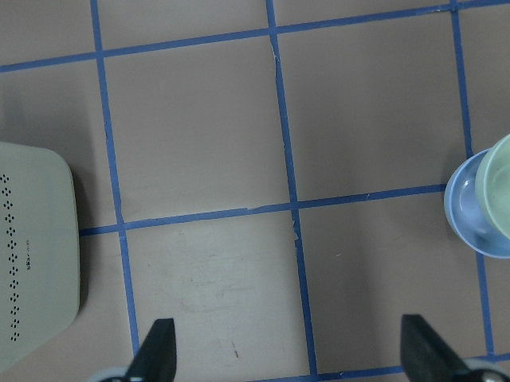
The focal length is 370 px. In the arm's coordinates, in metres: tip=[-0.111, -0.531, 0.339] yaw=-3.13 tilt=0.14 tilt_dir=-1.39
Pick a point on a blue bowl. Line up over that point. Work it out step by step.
Blue bowl: at (468, 222)
Where the gripper would land: (274, 241)
Gap right in the picture ~ 0.237 m
Gap up in the picture ~ 0.025 m
Picture right, in the arm's axes = (cos(yaw), sin(yaw)) = (cos(-3.13), sin(-3.13)) = (-1.000, -0.012)
Picture up, in the arm's axes = (-sin(yaw), cos(yaw)) = (0.012, -1.000)
Move = gap right * picture right + gap up * picture up = 0.237 * (-1.000, -0.012) + 0.025 * (0.012, -1.000) = (-0.237, -0.028) m
Goal = tip + move = (-0.111, -0.531) + (-0.237, -0.028) = (-0.348, -0.559) m
Length of the move = sqrt((-0.237)**2 + (-0.028)**2) = 0.239 m
Lined up before moving (within 0.02 m)? 0.239 >= 0.02, so no
